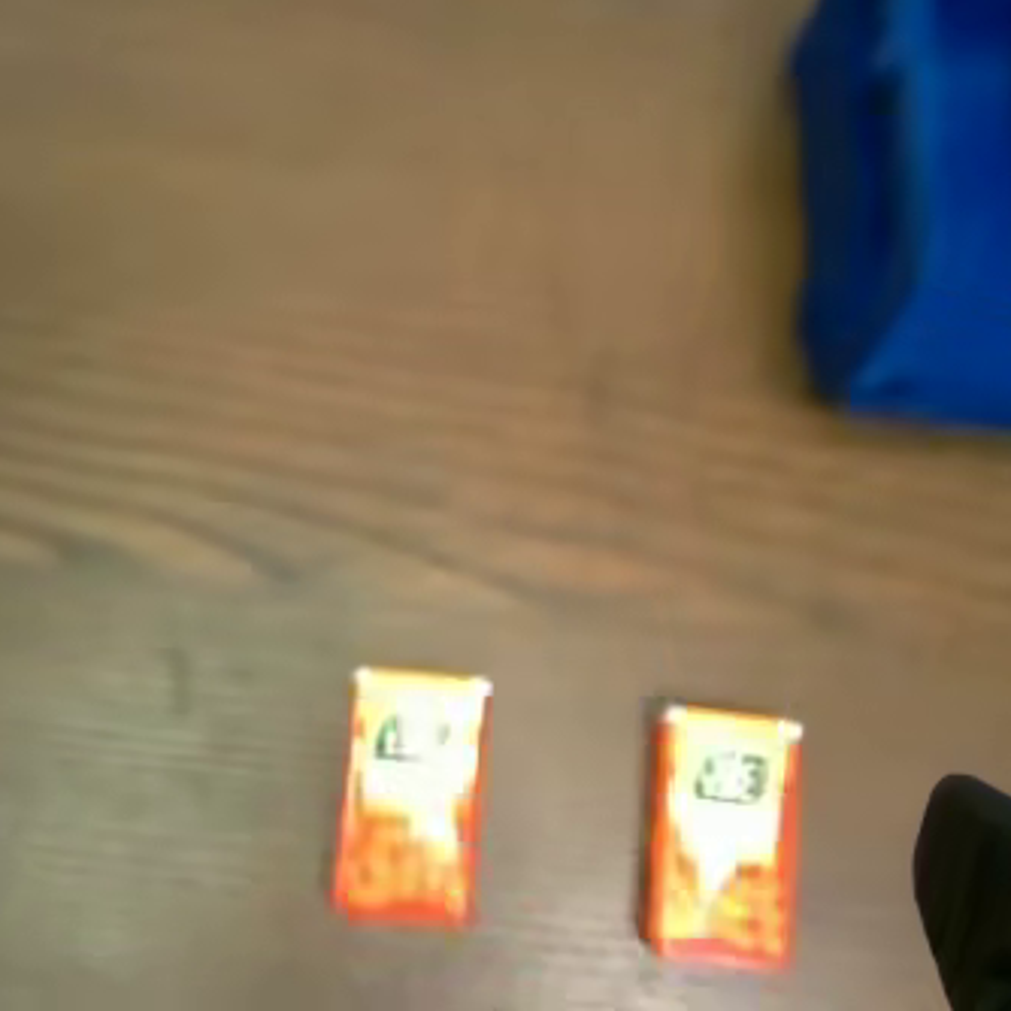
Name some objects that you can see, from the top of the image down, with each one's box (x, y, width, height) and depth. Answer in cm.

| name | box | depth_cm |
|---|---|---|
| orange snack box | [333, 669, 157, 257] | 25.6 |
| orange snack box | [645, 705, 157, 264] | 25.9 |

